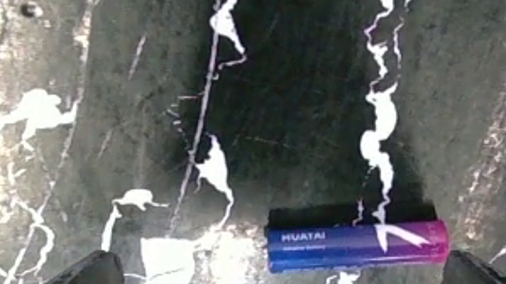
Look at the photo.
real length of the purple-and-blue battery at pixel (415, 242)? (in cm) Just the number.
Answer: 4.3
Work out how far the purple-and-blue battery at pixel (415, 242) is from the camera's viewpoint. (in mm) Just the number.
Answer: 158
